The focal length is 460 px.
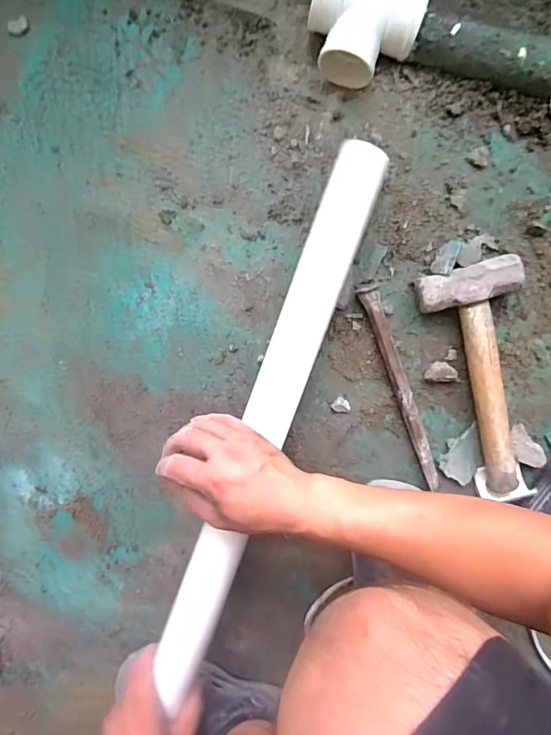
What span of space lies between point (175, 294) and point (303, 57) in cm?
29.0

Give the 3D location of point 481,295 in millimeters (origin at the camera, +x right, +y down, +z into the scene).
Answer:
(210, -74, 470)

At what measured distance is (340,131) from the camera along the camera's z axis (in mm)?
490

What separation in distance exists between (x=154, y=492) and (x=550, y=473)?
452 mm

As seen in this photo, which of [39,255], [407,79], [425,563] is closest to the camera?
[425,563]

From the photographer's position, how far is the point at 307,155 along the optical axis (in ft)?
1.629

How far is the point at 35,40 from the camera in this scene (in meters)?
0.493

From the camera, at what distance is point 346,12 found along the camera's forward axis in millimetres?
443

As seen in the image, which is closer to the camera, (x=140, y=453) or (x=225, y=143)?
(x=225, y=143)

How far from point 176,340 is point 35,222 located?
0.671 ft

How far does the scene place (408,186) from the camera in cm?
49.5

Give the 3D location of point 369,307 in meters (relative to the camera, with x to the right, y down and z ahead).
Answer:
(0.101, -0.066, 0.500)

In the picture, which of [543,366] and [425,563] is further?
[543,366]

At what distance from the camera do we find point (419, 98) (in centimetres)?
48.1

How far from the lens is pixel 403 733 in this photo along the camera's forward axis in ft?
0.516

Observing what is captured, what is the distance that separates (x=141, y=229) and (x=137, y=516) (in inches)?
13.47

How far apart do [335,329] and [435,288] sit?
0.114 meters

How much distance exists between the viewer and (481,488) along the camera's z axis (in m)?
0.530

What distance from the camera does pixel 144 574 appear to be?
57.6 centimetres

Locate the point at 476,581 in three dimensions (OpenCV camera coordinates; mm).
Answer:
(149, 159, 342)

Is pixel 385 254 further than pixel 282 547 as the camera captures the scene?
No

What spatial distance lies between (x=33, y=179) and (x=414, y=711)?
0.576 meters

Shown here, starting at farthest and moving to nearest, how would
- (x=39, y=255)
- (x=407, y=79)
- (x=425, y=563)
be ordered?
(x=39, y=255) > (x=407, y=79) > (x=425, y=563)
